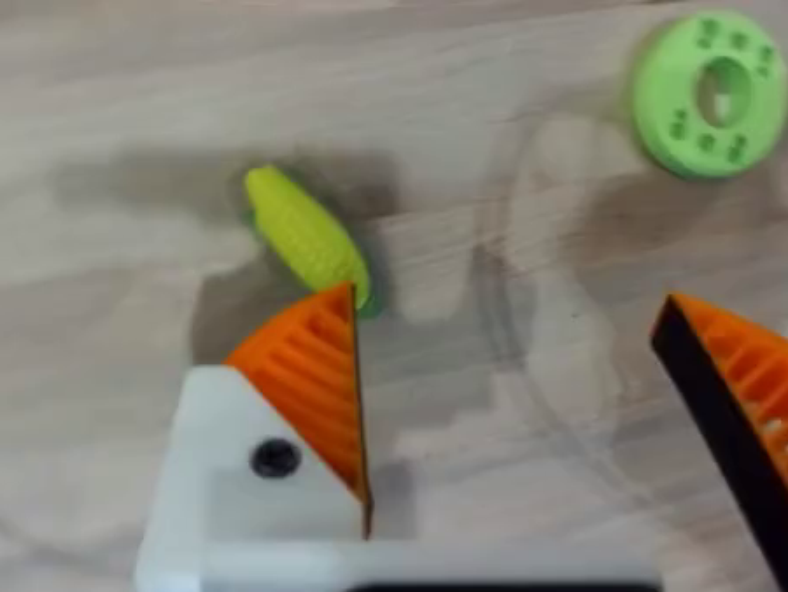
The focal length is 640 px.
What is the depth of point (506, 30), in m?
0.368
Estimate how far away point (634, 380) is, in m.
0.386
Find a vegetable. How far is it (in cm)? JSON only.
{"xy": [305, 232], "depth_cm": 31.1}
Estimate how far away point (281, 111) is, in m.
0.343
